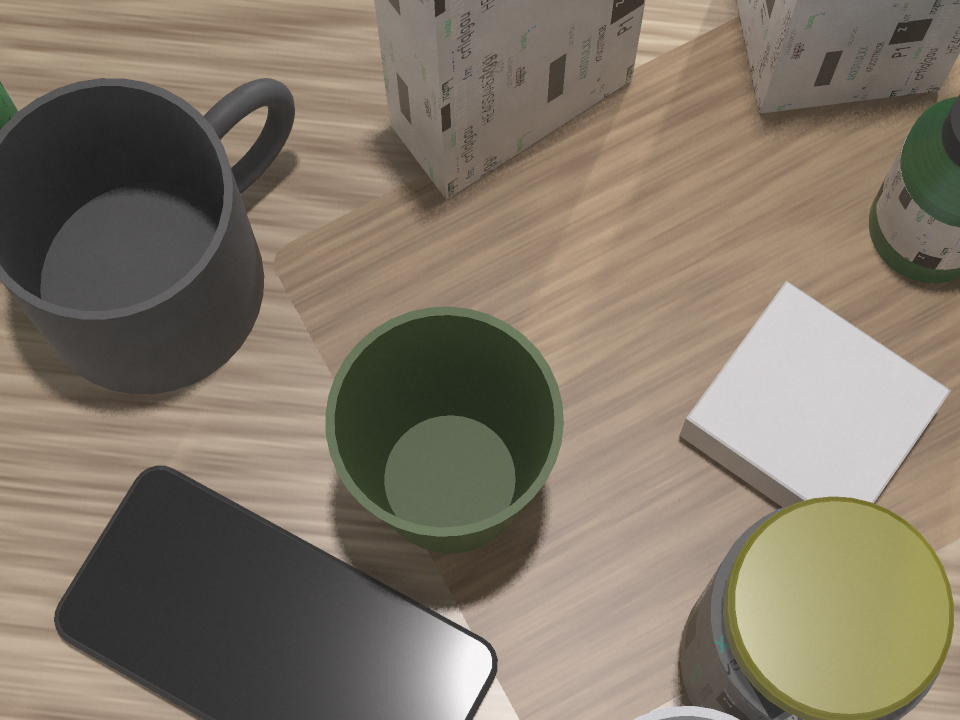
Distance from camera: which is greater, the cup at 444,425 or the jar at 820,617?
The cup
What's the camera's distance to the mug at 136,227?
Around 692 mm
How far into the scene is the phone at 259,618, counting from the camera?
Around 642 mm
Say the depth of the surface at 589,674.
Around 644 mm
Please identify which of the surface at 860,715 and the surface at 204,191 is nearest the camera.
The surface at 860,715
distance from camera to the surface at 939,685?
Around 642 mm
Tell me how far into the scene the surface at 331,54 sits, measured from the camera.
Around 718 mm
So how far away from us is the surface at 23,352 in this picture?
Around 682 mm
